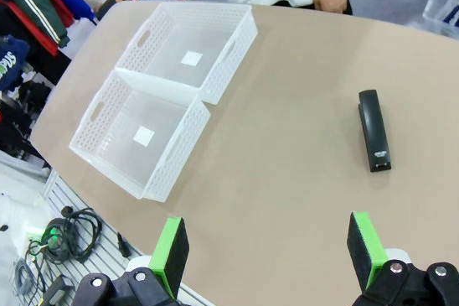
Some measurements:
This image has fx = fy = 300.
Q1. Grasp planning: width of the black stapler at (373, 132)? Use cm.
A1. 3.2

